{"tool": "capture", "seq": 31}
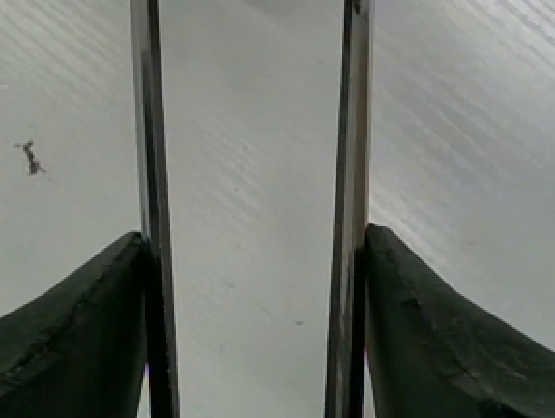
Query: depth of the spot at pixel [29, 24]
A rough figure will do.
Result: Approximately 10 inches
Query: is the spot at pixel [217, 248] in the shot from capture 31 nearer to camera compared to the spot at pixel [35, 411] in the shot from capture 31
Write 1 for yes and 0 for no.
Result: 0
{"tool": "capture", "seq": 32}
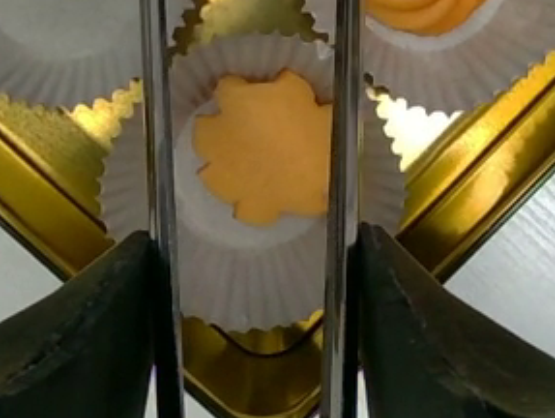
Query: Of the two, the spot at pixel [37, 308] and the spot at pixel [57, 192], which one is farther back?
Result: The spot at pixel [57, 192]
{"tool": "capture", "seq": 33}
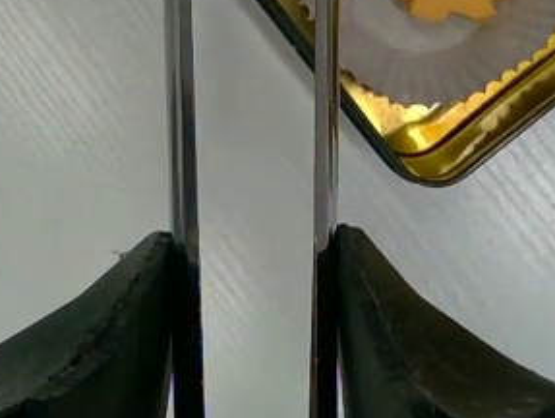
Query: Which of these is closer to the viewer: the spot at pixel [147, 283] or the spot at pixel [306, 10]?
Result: The spot at pixel [147, 283]
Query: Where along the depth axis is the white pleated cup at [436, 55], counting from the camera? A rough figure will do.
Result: Approximately 9 inches
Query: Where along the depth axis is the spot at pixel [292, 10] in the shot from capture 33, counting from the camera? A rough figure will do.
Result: Approximately 10 inches
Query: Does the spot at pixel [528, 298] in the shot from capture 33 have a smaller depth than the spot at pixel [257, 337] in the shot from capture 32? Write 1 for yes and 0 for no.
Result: 0
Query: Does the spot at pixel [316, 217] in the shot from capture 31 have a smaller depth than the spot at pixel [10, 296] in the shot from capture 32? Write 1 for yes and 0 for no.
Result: 0
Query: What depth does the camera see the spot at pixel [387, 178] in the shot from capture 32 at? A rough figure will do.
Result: Approximately 8 inches
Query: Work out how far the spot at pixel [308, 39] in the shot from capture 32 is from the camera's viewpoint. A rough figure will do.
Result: Approximately 9 inches
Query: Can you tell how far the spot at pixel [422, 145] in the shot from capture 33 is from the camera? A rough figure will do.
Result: Approximately 10 inches
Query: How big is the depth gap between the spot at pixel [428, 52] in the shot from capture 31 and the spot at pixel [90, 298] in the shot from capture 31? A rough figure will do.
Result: Approximately 6 inches
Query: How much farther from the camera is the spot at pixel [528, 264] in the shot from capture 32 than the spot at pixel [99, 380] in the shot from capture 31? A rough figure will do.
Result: 5 inches
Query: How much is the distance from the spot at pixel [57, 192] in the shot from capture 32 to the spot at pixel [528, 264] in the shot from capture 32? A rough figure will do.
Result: Approximately 6 inches
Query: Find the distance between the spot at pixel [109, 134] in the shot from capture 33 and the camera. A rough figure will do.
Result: Approximately 10 inches
